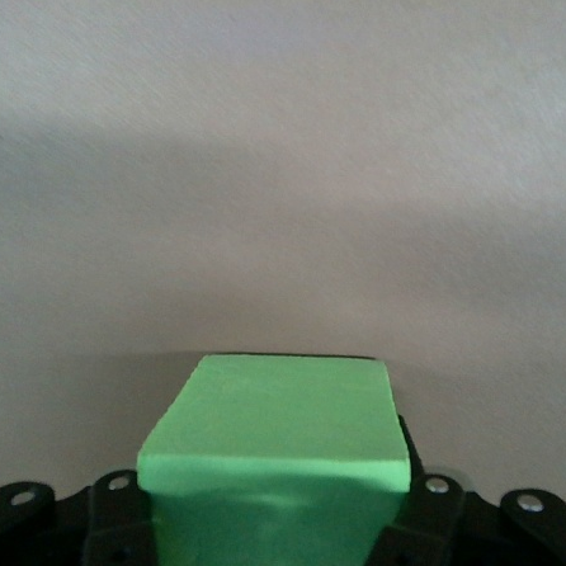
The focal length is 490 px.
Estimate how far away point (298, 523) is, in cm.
10.6
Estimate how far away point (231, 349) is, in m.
0.16
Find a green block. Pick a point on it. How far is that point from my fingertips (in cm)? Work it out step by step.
Where the fingertips would meet: at (291, 452), depth ≈ 16.4 cm
Green block: at (274, 463), depth ≈ 10.5 cm
Forward = object depth − fingertip depth = 10.5 − 16.4 = -5.9 cm
Right of the fingertips ≈ 0.0 cm
Down from the fingertips ≈ -2.0 cm
Total distance = √(forward² + right² + down²) = √((-5.9)² + 0.0² + (-2.0)²) = 6.2 cm
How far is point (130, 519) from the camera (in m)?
0.10
